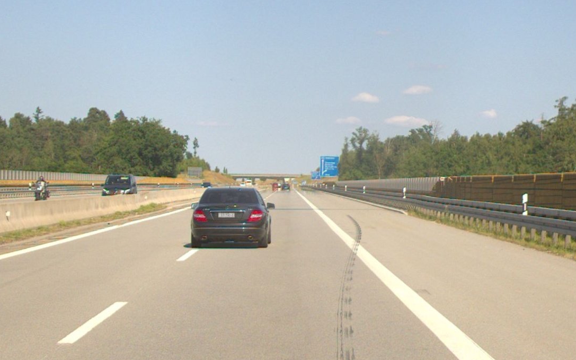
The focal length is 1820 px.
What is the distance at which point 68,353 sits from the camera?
628 inches

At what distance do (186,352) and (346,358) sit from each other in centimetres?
146

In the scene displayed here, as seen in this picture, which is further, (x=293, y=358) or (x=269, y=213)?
(x=269, y=213)

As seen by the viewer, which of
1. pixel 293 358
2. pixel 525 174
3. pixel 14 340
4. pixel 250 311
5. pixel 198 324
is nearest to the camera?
pixel 293 358

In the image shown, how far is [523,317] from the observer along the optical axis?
2051 centimetres

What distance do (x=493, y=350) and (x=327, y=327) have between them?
284cm

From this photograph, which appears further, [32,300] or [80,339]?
[32,300]

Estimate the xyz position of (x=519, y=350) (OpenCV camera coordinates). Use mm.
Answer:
(2107, 1540, 16456)

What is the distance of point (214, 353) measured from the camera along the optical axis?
16.2 meters

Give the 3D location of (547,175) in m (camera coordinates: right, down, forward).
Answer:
(8.55, -0.16, 59.84)

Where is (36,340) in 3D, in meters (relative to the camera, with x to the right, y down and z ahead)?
(-2.39, 1.51, 17.33)

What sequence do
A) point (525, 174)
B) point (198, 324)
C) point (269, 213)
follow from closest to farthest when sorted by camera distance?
1. point (198, 324)
2. point (269, 213)
3. point (525, 174)

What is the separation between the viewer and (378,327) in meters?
18.9

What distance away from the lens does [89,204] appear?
64340 millimetres

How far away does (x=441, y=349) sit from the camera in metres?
16.5

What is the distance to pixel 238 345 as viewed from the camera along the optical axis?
16844 millimetres

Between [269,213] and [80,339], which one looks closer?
[80,339]

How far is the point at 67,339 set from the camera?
1721 centimetres

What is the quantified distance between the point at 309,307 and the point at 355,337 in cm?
423

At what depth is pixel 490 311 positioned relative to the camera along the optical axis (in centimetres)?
2139

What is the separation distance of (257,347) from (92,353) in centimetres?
159

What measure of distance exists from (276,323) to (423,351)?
3168mm

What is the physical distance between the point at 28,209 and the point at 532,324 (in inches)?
1214
